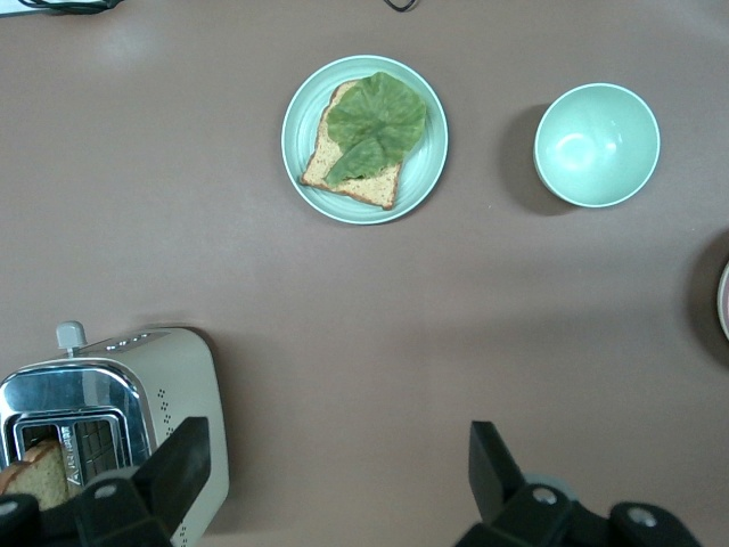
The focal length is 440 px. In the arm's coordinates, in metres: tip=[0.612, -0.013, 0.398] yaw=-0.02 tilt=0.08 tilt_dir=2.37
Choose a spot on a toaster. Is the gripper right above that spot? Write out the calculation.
Toaster: pixel (112, 398)
Where the gripper would land: (379, 315)
Error right in the image ~ -0.246 m
Error up in the image ~ -0.054 m
Image right, in the arm's axes = (cos(yaw), sin(yaw)) = (cos(-0.02), sin(-0.02)) = (1.000, -0.020)
Image up, in the arm's axes = (-sin(yaw), cos(yaw)) = (0.020, 1.000)
Move = error right * image right + error up * image up = -0.246 * (1.000, -0.020) + (-0.054) * (0.020, 1.000) = (-0.247, -0.049) m
Target = tip + move = (0.612, -0.013) + (-0.247, -0.049) = (0.365, -0.062) m
Distance to move = sqrt((-0.247)**2 + (-0.049)**2) = 0.252 m
Lined up (within 0.02 m)? 0.252 >= 0.02, so no
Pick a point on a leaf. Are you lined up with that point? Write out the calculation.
Leaf: pixel (376, 124)
Where the gripper would land: (379, 315)
Error right in the image ~ 0.002 m
Error up in the image ~ 0.233 m
Image right, in the arm's axes = (cos(yaw), sin(yaw)) = (cos(-0.02), sin(-0.02)) = (1.000, -0.020)
Image up, in the arm's axes = (-sin(yaw), cos(yaw)) = (0.020, 1.000)
Move = error right * image right + error up * image up = 0.002 * (1.000, -0.020) + 0.233 * (0.020, 1.000) = (0.007, 0.233) m
Target = tip + move = (0.612, -0.013) + (0.007, 0.233) = (0.619, 0.220) m
Distance to move = sqrt(0.007**2 + 0.233**2) = 0.233 m
Lined up (within 0.02 m)? 0.233 >= 0.02, so no
